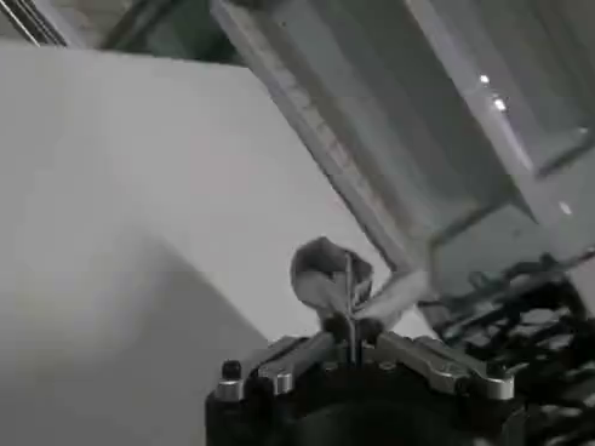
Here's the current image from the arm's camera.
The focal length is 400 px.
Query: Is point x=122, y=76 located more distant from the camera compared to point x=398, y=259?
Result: No.
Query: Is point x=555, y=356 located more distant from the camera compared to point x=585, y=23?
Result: Yes.
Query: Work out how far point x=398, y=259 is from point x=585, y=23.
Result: About 775mm.
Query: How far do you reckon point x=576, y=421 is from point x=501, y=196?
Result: About 827mm.
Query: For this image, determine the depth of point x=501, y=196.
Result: About 1271mm.
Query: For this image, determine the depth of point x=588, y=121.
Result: About 1175mm.
